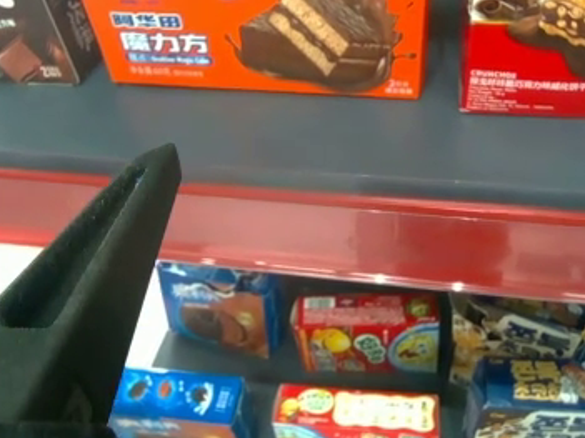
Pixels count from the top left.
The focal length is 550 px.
Which one's nearer, point (225, 40) or point (515, 252)?
Point (515, 252), it seems.

In three-dimensional space, how far apart are the shelf at (314, 219) and point (385, 220) in centimetres?
Best guess: 3.2 cm.

Of point (564, 235) and point (135, 219), which lies nearer to the camera?
The closer one is point (135, 219).

Who's farther from the camera here, point (382, 378) or point (300, 247)?
Point (382, 378) lies farther out.

What is the true 3D distance from point (382, 378) to point (300, 247) in centimetres?
Estimated: 39.5 cm.

dist point (225, 40) to point (564, 235) in centimetres?
approx 18.7 cm

Kindly provide the distance between point (135, 219) and point (515, 252). (Unit: centimetres)
About 17.8 cm apart.

Depth reading at the shelf at (314, 219) in centimetres?
I'd say 24.7 cm.

